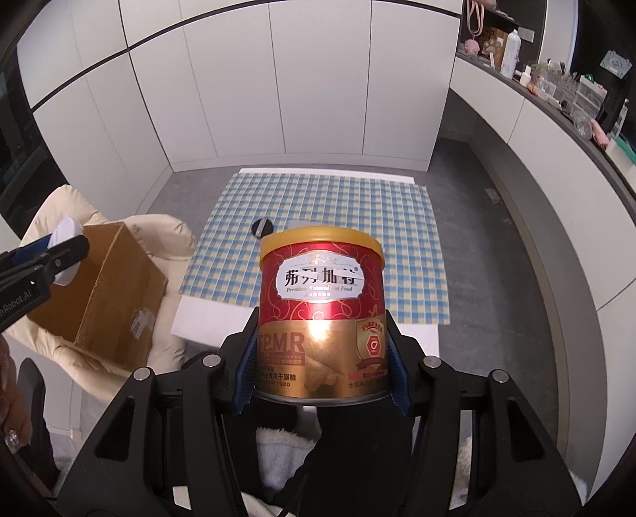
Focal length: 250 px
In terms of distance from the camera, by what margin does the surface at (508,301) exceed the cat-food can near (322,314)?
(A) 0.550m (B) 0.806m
B

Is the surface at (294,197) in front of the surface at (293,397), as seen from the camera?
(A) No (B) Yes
A

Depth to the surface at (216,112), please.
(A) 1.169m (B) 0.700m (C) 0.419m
A

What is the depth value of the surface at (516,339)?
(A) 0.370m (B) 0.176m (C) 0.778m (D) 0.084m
C

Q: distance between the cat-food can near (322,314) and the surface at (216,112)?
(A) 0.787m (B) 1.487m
B

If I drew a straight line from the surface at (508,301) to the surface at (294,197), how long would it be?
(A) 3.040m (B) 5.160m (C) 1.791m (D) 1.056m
D

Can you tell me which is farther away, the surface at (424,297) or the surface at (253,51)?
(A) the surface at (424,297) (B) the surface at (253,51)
B

